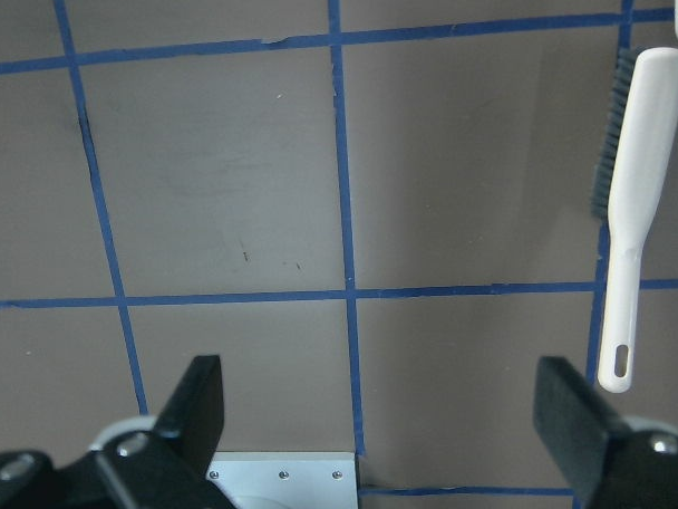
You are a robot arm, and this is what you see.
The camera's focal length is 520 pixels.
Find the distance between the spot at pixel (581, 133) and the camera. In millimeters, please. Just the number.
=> 447
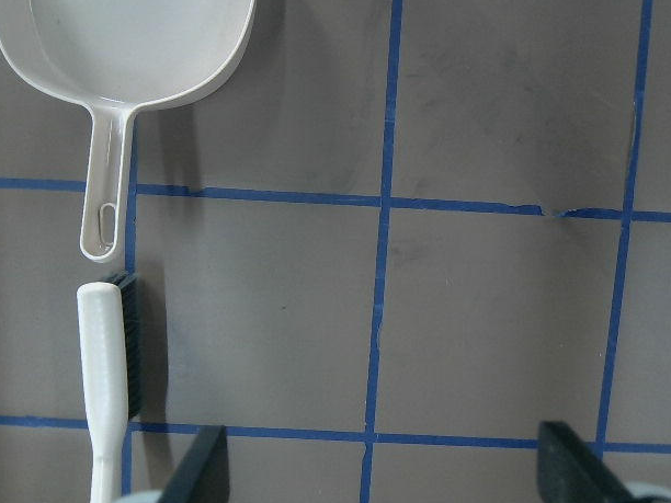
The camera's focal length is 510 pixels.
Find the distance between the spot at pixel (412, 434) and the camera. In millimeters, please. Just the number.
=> 515
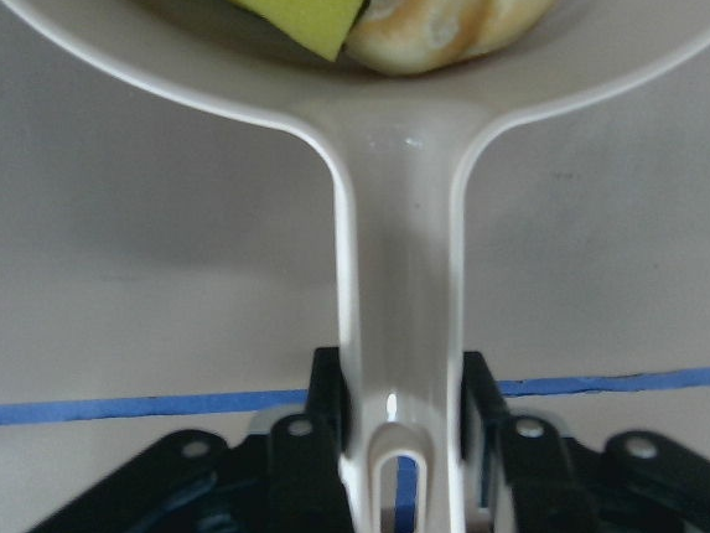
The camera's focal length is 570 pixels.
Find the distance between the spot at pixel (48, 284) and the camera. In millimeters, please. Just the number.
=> 197
